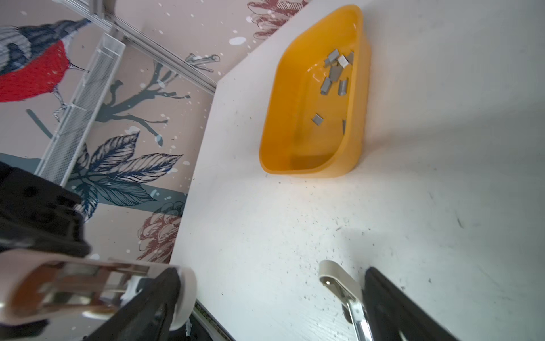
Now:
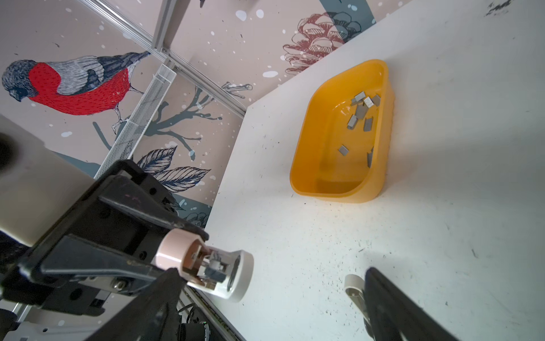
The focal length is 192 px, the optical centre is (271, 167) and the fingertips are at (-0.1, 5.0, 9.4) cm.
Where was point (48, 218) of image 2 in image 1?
out of view
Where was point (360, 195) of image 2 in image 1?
[336, 169]
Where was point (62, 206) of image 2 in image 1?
out of view
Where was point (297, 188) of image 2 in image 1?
[268, 167]
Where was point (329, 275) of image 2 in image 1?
[306, 257]
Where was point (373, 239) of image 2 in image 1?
[350, 215]
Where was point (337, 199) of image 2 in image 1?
[311, 175]
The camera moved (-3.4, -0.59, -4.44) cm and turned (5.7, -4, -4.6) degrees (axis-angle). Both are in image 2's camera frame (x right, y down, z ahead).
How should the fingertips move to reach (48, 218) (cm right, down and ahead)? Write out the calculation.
In image 1: out of view, so can't triangulate
Estimated depth ~ 12.6 cm
Right of the camera ~ -14.7 cm
Down from the camera ~ 3.1 cm
Offset = (right, down, depth) - fingertips = (-14.7, 3.1, 12.6) - (-0.1, 5.0, 9.4) = (-14.6, -1.9, 3.2) cm
Is that point where the fingertips would close? no
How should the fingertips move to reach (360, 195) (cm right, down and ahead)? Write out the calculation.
In image 1: (336, 169)
Lens distortion: small
Without the rotation = (336, 169) rotated by (-5.7, 4, 4.6) degrees = (351, 194)
Parallax in x = 351 - 360 = -9 px, too small to triangulate
Estimated depth ~ 27.6 cm
Right of the camera ~ 12.8 cm
Down from the camera ~ 3.8 cm
Offset = (right, down, depth) - fingertips = (12.8, 3.8, 27.6) - (-0.1, 5.0, 9.4) = (12.9, -1.2, 18.2) cm
Is that point where the fingertips would close? no
